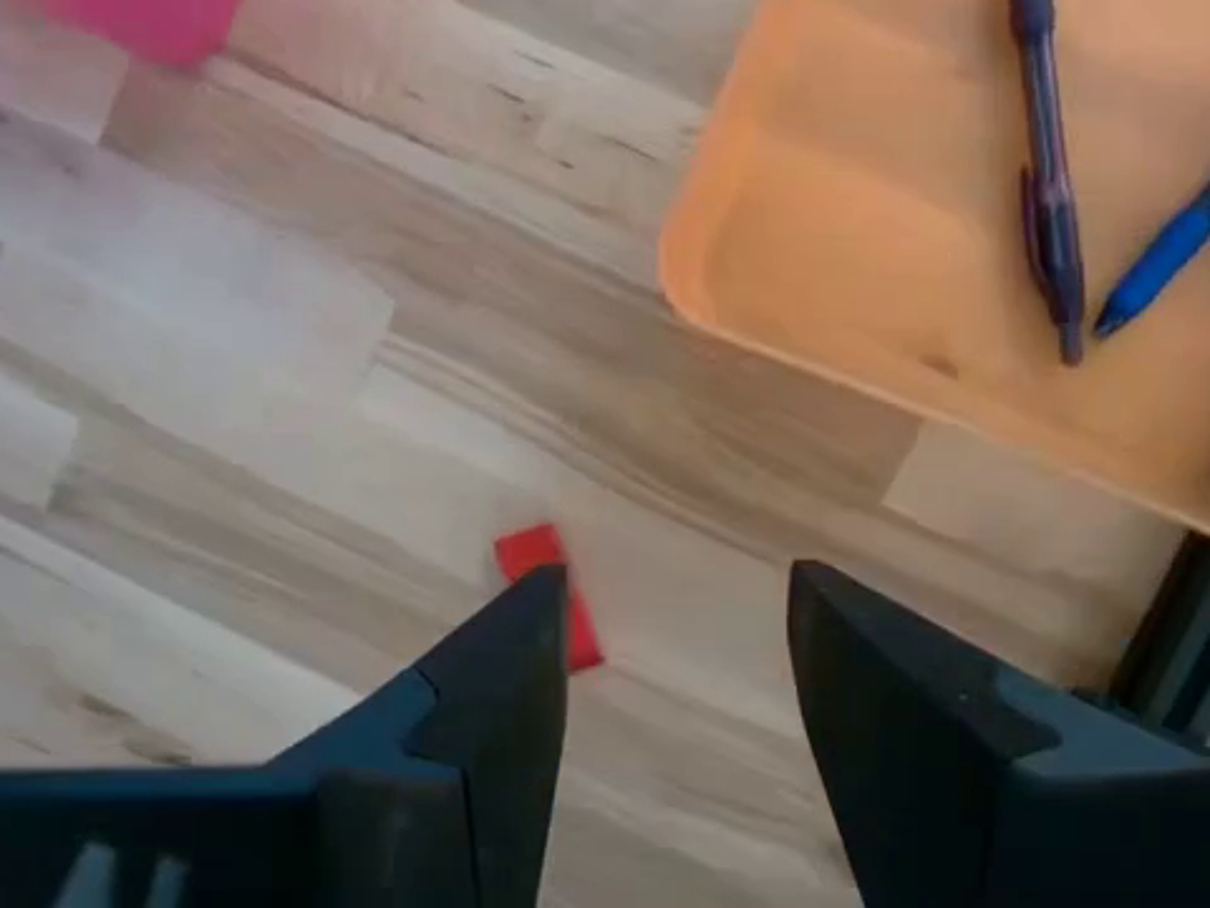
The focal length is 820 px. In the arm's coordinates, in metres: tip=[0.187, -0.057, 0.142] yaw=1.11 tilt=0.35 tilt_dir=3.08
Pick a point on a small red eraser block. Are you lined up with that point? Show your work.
Small red eraser block: at (520, 543)
Spot straight below the gripper: (711, 495)
Gap right in the image ~ -0.061 m
Gap up in the image ~ -0.016 m
Image right, in the arm's axes = (cos(yaw), sin(yaw)) = (cos(1.11), sin(1.11)) = (0.445, 0.896)
Image up, in the arm's axes = (-sin(yaw), cos(yaw)) = (-0.896, 0.445)
Move = gap right * image right + gap up * image up = -0.061 * (0.445, 0.896) + (-0.016) * (-0.896, 0.445) = (-0.013, -0.062) m
Target = tip + move = (0.187, -0.057) + (-0.013, -0.062) = (0.174, -0.119) m
Length of the move = sqrt((-0.013)**2 + (-0.062)**2) = 0.063 m
Lined up (within 0.02 m)? 0.063 >= 0.02, so no
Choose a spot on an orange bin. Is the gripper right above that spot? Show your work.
Orange bin: at (843, 250)
Spot straight below the gripper: (711, 495)
Gap right in the image ~ 0.040 m
Gap up in the image ~ 0.078 m
Image right, in the arm's axes = (cos(yaw), sin(yaw)) = (cos(1.11), sin(1.11)) = (0.445, 0.896)
Image up, in the arm's axes = (-sin(yaw), cos(yaw)) = (-0.896, 0.445)
Move = gap right * image right + gap up * image up = 0.040 * (0.445, 0.896) + 0.078 * (-0.896, 0.445) = (-0.052, 0.071) m
Target = tip + move = (0.187, -0.057) + (-0.052, 0.071) = (0.135, 0.014) m
Length of the move = sqrt((-0.052)**2 + 0.071**2) = 0.088 m
Lined up (within 0.02 m)? 0.088 >= 0.02, so no
